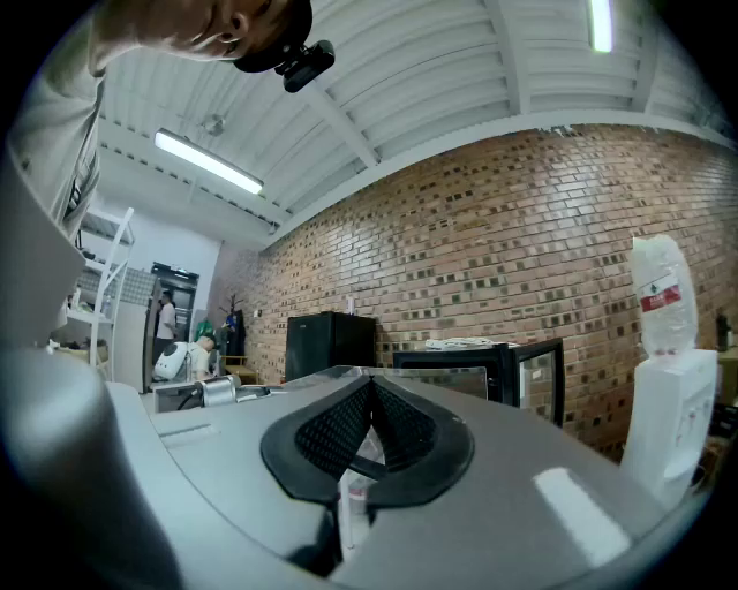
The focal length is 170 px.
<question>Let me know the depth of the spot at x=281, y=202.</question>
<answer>~89.5 inches</answer>
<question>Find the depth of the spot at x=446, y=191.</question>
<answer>~41.5 inches</answer>
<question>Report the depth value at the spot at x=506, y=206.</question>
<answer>~32.1 inches</answer>
